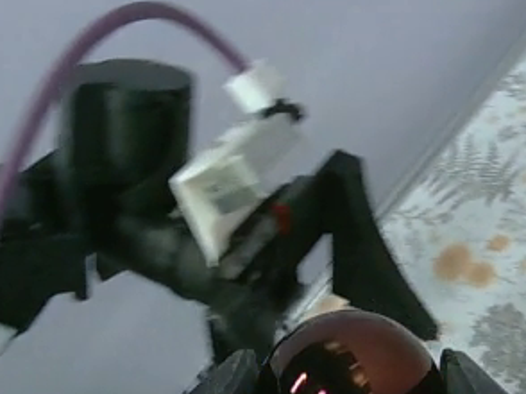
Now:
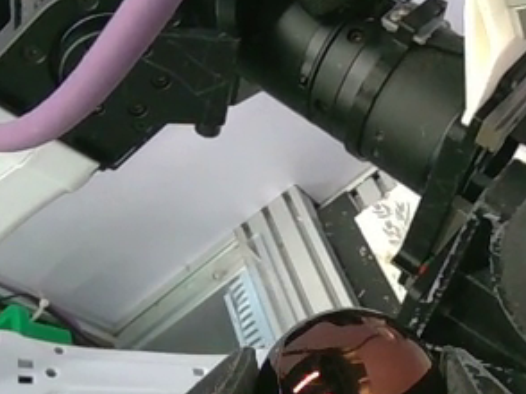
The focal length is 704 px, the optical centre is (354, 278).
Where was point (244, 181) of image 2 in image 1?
[175, 356]
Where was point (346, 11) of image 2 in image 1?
[158, 207]
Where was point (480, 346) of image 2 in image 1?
hidden
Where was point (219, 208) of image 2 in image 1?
[158, 383]
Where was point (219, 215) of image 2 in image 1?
[160, 390]
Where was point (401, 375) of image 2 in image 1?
moved
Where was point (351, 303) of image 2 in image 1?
out of view
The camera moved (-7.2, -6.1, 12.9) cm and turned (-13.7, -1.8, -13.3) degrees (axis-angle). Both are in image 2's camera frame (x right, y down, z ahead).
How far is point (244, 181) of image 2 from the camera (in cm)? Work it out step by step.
Same point in image 1: (175, 356)
Lens distortion: small
Corrected for the turn = (175, 356) rotated by (13.7, 1.8, 13.3) degrees = (203, 147)
Shift in x = 203 - 244 = -41 px
Pixels from centre = 203 - 354 = -151 px
Depth = (focal length * move right - pixels from centre * move ahead) / shift = (704 * (-7.2) - (-151) * 12.9) / (-41) = (-5068.8 - (-1947.9)) / (-41) = -3120.9 / (-41) = 76.1 cm
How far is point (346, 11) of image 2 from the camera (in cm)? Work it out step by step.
Same point in image 1: (158, 207)
Lens distortion: small
Corrected for the turn = (158, 207) rotated by (13.7, 1.8, 13.3) degrees = (213, -12)
Shift in x = 213 - 346 = -133 px
Pixels from centre = 213 - 354 = -141 px
Depth = (focal length * move right - pixels from centre * move ahead) / shift = (704 * (-7.2) - (-141) * 12.9) / (-133) = (-5068.8 - (-1818.9)) / (-133) = -3249.9 / (-133) = 24.4 cm
